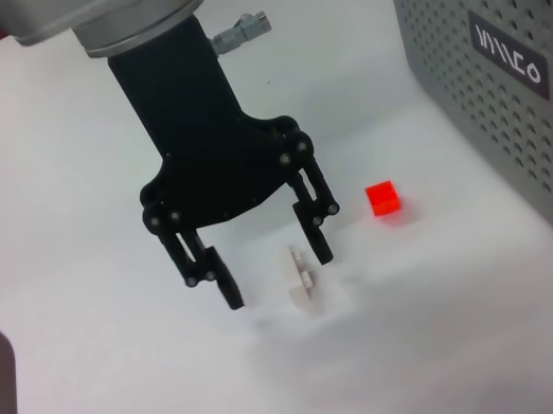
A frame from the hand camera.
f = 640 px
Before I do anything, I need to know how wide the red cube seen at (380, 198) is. 1.5 centimetres
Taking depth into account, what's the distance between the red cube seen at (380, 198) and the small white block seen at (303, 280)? 6.5 centimetres
